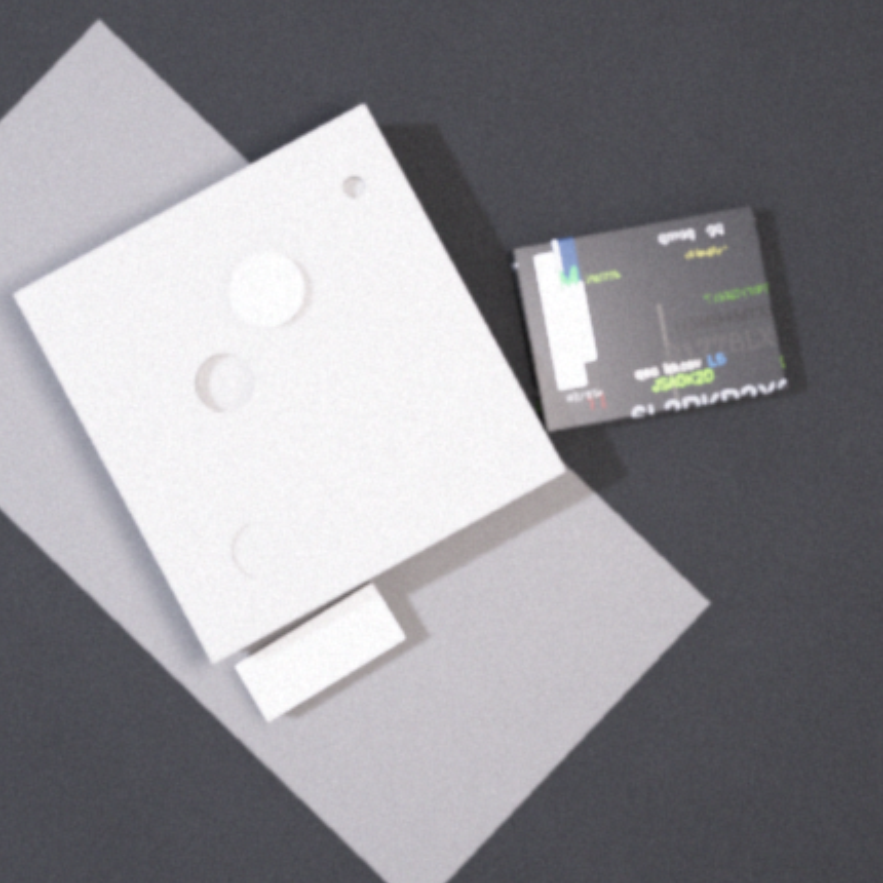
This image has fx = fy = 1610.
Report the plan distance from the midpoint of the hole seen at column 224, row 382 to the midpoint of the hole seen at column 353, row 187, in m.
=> Roughly 0.108m
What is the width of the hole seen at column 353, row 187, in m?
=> Roughly 0.011m
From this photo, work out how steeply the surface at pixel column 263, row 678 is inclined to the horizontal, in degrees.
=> Roughly 0 deg
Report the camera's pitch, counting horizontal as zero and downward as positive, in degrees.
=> Roughly 86 deg
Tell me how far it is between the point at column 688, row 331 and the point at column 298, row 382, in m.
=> Roughly 0.191m
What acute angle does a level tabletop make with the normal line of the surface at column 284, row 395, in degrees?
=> Roughly 90 deg
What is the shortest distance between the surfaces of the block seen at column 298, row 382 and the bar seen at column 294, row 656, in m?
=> Roughly 0.006m
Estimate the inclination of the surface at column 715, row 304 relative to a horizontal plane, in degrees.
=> Roughly 0 deg
